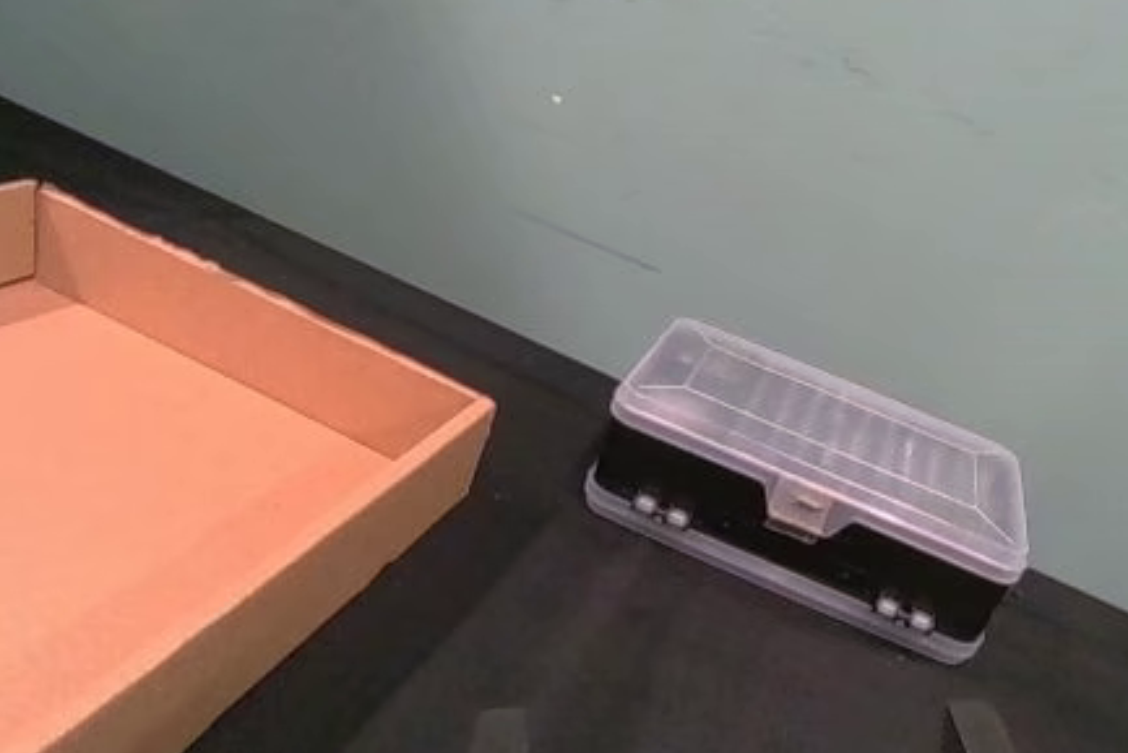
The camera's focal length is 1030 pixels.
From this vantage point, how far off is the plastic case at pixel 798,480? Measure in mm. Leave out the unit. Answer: 349
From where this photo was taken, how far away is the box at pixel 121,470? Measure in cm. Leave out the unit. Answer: 31.7
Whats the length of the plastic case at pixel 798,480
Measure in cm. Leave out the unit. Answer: 14.9
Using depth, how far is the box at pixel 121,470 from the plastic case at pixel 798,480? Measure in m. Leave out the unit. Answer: 0.217
